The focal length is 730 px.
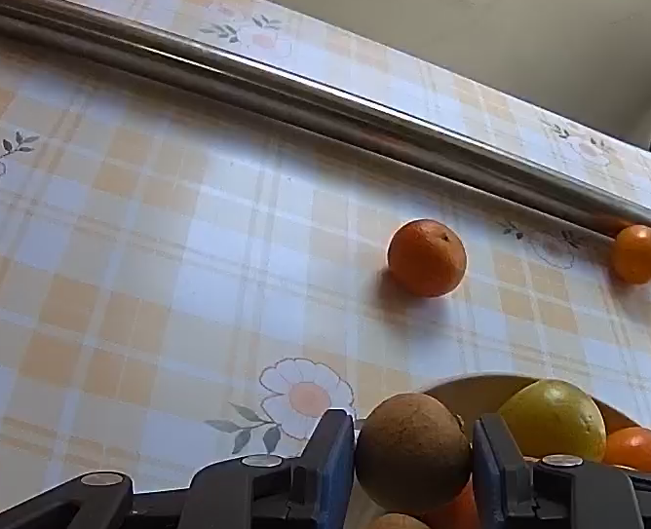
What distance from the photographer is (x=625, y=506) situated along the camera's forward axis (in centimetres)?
8.4

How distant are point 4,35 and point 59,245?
6.05 inches

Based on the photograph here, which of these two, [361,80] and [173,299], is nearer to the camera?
[173,299]

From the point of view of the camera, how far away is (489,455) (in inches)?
4.62

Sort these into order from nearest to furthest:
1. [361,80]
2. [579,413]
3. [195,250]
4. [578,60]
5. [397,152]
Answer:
[579,413]
[195,250]
[397,152]
[361,80]
[578,60]

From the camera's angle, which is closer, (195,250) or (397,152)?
(195,250)

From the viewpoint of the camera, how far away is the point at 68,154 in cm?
32.4

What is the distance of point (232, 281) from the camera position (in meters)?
0.311

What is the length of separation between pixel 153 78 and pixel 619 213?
295 millimetres

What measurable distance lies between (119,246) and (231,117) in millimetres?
123

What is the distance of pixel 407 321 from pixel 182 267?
106 mm

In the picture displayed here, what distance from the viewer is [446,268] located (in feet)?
1.097

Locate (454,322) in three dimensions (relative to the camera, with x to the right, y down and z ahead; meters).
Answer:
(0.061, 0.028, 0.345)

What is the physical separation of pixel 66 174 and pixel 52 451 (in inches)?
5.40

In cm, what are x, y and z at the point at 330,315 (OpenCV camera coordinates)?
(0.2, 2.2, 31.9)

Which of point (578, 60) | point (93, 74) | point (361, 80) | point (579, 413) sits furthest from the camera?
point (578, 60)

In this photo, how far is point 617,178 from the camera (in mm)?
532

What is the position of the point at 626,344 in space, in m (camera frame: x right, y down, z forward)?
(0.168, 0.046, 0.385)

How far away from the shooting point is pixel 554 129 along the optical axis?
558mm

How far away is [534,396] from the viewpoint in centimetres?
26.4

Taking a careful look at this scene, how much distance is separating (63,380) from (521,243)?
273 millimetres

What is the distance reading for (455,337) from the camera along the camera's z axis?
1.108 feet

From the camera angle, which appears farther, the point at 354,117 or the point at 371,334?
the point at 354,117
